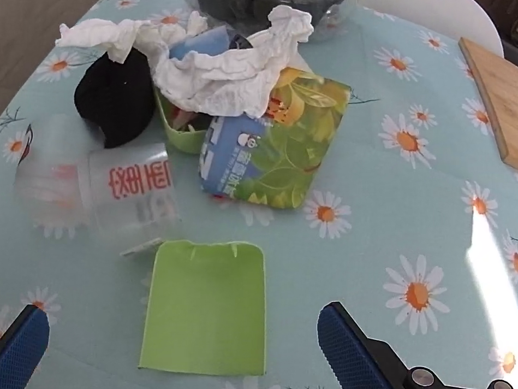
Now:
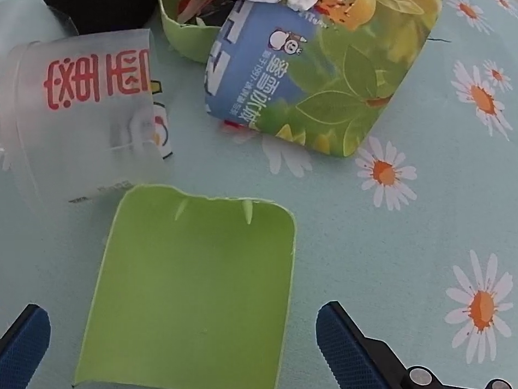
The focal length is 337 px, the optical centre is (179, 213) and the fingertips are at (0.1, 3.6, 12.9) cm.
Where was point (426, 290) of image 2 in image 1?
[366, 287]
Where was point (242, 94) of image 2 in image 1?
[223, 177]
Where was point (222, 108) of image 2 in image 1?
[211, 187]
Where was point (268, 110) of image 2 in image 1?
[241, 186]
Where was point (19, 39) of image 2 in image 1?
[67, 144]
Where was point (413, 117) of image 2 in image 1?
[346, 169]
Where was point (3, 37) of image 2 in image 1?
[53, 142]
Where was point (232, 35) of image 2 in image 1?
[213, 138]
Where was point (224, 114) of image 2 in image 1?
[213, 191]
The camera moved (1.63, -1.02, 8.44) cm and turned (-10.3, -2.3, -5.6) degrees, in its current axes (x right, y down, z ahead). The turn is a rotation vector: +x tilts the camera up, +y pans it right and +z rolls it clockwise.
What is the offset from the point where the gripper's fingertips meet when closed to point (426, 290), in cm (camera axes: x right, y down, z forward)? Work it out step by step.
Match in image 1: (366, 287)
Lens distortion: too large to triangulate
Estimated depth ~ 13.5 cm
Right of the camera ~ 12.6 cm
Down from the camera ~ 4.0 cm
From the fingertips = (right, down, depth) - fingertips = (12.6, 4.0, 13.5) - (0.1, 3.6, 12.9) = (12.5, 0.4, 0.6) cm
If I closed now, would that point be between the fingertips? no
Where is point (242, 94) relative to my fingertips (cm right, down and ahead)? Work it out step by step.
Match in image 1: (223, 177)
Lens distortion: too large to triangulate
Estimated depth ~ 14.3 cm
Right of the camera ~ 2.8 cm
Down from the camera ~ -5.4 cm
From the fingertips = (right, down, depth) - fingertips = (2.8, -5.4, 14.3) - (0.1, 3.6, 12.9) = (2.7, -9.0, 1.4) cm
If I closed now, would that point be between the fingertips? no
